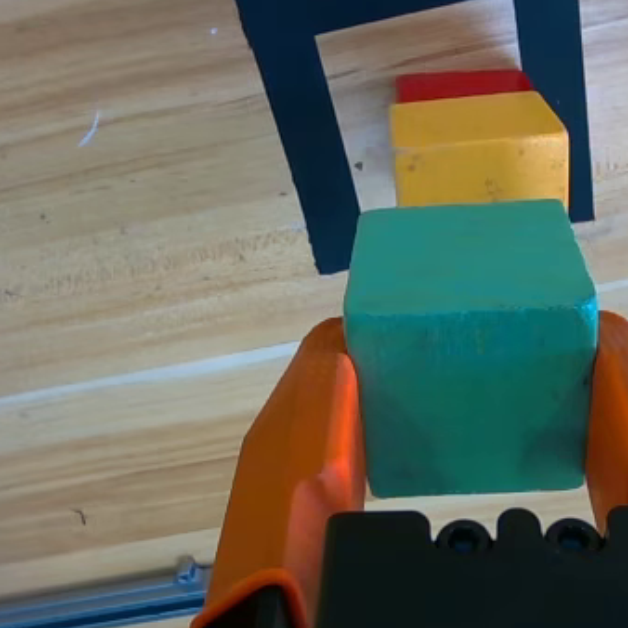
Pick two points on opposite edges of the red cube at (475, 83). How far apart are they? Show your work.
Physical span ≈ 4.1 cm
Edges: (396, 88), (528, 80)
Span in pixels = √((528 − 396)² + (88 − 80)²) = 132 px
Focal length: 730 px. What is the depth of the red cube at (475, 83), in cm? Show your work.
Depth = focal length × physical span / span in pixels = 730 × 4.1 / 132 = 22.7 cm
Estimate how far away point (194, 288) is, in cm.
27.1
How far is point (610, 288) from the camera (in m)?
0.279
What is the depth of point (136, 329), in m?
0.279
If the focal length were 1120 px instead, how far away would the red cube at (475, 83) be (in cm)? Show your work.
Depth = focal length × physical span / span in pixels = 1120 × 4.1 / 132 = 34.8 cm
